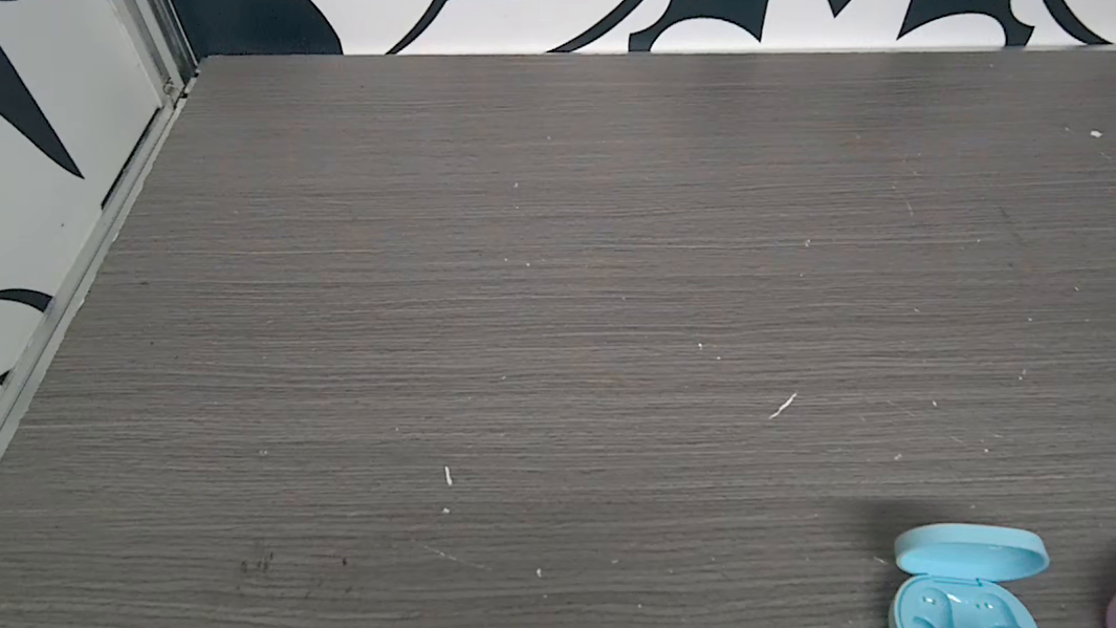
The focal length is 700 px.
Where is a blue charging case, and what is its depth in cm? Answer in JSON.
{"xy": [964, 622], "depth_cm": 30.2}
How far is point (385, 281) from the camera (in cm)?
45.5
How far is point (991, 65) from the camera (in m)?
0.596
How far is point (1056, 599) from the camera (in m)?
0.325
